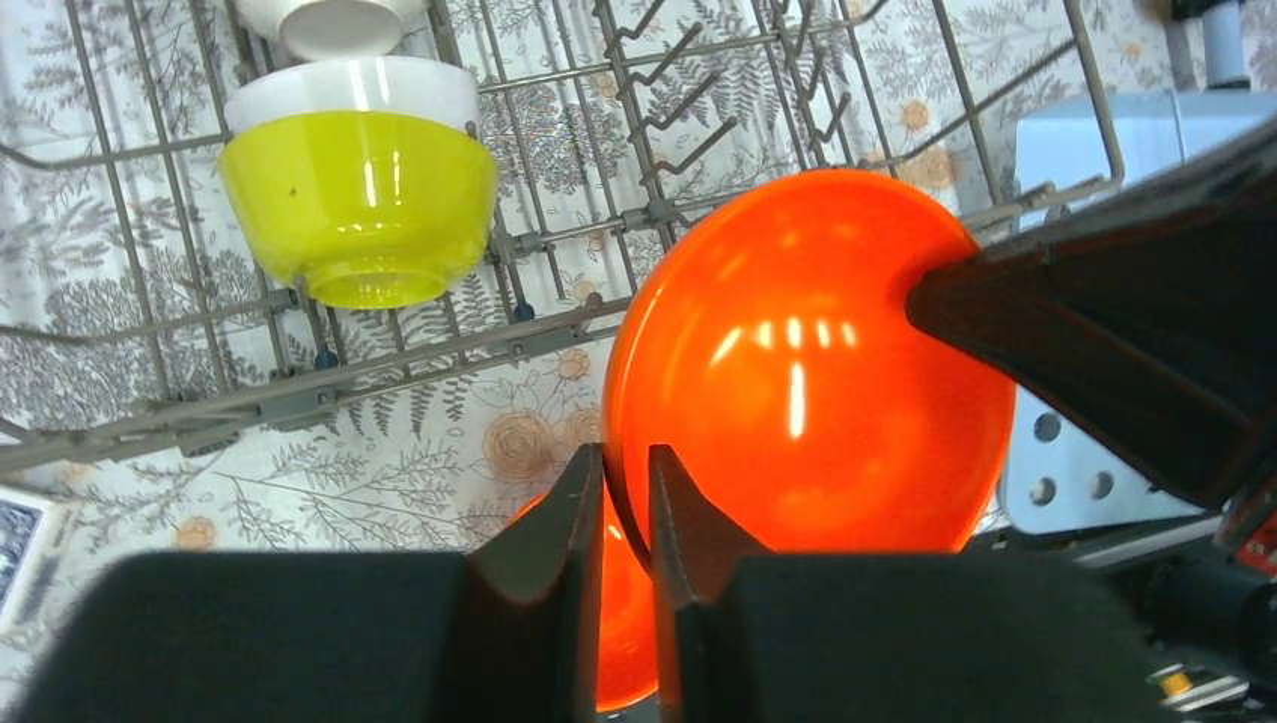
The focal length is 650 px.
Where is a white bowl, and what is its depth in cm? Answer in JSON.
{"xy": [414, 86], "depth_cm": 26.4}
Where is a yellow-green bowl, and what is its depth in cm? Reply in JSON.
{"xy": [360, 189], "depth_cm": 23.9}
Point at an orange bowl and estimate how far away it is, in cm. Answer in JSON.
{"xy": [832, 420], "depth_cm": 18.4}
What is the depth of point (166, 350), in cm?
34.4
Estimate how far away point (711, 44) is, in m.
0.411
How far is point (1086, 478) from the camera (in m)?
0.421
